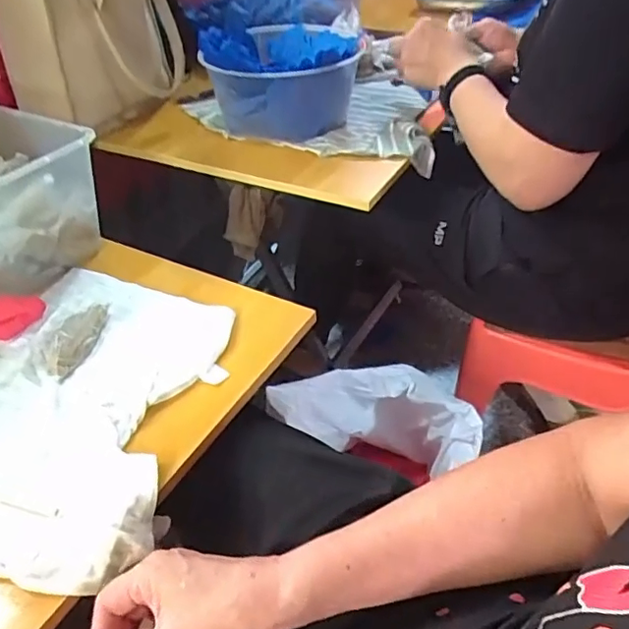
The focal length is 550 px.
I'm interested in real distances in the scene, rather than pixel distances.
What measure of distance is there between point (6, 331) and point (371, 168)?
1.584 ft

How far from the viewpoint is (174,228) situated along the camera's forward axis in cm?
103.5

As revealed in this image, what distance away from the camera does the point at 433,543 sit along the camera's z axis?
33.7 cm

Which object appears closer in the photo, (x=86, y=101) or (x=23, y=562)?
(x=23, y=562)

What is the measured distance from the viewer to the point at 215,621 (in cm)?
31.3

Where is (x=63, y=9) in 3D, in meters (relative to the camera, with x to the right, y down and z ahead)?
(-0.323, -0.391, 0.712)

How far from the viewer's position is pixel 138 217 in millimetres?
1019

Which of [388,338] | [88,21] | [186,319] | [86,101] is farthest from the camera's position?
[388,338]

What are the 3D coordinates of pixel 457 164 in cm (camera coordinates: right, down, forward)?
(19.2, -20.1, 76.0)

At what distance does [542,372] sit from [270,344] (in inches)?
16.99

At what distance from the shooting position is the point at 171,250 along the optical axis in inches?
42.19

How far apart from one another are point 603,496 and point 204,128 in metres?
0.73

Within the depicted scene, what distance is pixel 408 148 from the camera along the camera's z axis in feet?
2.42

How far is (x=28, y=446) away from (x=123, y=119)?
1.912 ft

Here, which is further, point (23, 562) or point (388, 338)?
point (388, 338)

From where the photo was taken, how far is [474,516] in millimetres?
341

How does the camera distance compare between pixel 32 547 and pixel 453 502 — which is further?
pixel 32 547

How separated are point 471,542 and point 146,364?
32.8cm

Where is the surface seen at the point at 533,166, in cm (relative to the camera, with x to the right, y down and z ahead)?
(22.6, -15.2, 58.6)

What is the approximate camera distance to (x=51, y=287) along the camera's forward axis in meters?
0.63

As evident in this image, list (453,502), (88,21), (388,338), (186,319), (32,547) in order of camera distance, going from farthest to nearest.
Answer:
1. (388,338)
2. (88,21)
3. (186,319)
4. (32,547)
5. (453,502)

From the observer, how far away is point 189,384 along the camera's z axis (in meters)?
0.51

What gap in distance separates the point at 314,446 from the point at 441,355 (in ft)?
2.72
